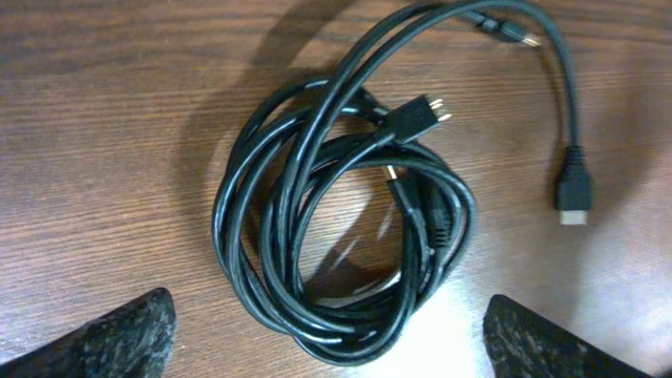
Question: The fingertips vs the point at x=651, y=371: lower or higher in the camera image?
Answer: higher

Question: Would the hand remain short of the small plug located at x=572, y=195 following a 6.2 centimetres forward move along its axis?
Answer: yes

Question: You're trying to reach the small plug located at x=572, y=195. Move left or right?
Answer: right

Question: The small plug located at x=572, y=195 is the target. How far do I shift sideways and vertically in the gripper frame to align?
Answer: right 15.5 centimetres, then down 2.9 centimetres

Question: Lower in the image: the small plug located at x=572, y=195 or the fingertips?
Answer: the fingertips

